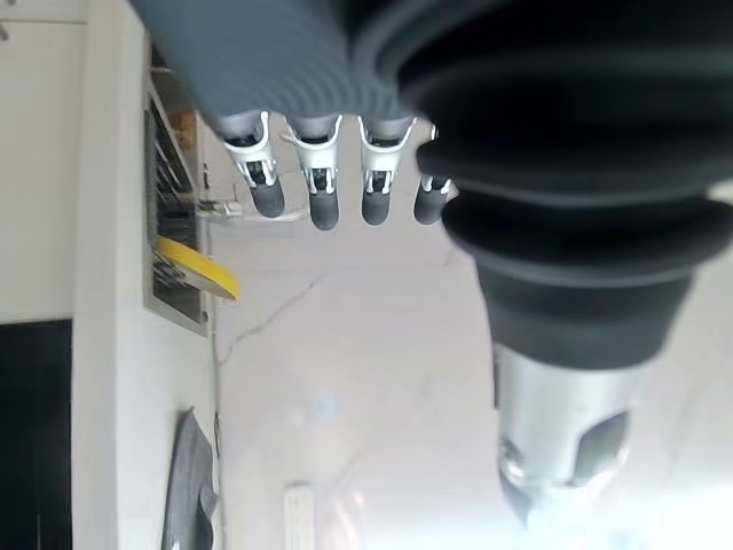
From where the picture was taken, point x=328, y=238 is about 101.7 cm away.
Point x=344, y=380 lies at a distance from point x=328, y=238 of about 40.2 cm.
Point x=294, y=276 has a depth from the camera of 97.4 cm.
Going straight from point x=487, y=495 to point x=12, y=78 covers 124.0 cm.
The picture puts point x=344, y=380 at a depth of 94.8 cm.
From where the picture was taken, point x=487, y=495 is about 97.0 cm away.
